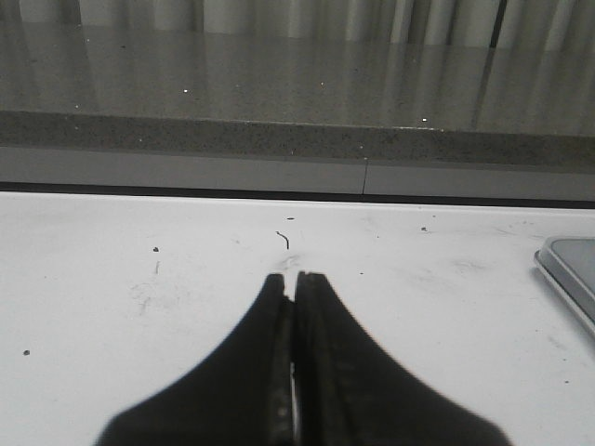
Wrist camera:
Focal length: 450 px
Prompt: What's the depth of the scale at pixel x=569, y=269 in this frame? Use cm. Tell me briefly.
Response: About 38.1 cm from the camera.

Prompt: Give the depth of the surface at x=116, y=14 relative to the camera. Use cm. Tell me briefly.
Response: Around 106.5 cm.

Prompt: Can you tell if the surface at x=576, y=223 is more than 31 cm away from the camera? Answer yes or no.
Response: Yes

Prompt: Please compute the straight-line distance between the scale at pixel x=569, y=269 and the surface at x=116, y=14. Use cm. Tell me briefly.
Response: Best guess: 106.1 cm.

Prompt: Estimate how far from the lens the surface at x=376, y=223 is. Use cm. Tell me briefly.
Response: Maybe 50.9 cm.

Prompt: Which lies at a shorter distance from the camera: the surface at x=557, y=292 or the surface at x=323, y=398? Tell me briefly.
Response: The surface at x=323, y=398, by the look of it.

